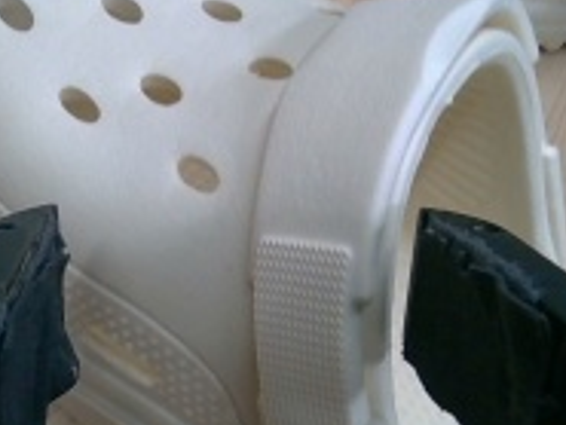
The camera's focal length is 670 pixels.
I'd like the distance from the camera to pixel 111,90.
5.0in

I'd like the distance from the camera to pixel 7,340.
2.8in

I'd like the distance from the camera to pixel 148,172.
4.8in

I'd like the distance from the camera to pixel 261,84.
5.0in

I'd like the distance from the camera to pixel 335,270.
4.0in

